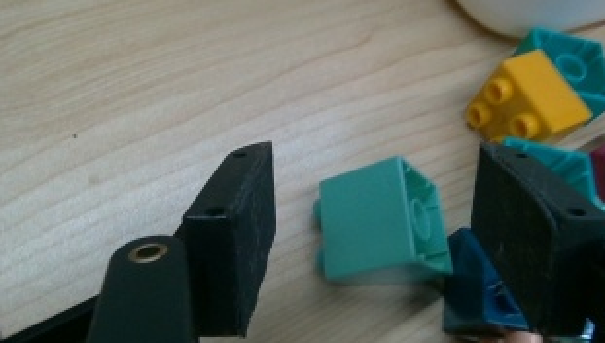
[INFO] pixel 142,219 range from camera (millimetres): 139
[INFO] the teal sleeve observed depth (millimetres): Can't see any teal sleeve
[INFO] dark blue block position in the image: 471,293
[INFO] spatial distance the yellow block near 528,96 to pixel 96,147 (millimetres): 149
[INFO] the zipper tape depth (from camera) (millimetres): Not in frame
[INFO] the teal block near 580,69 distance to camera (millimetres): 161
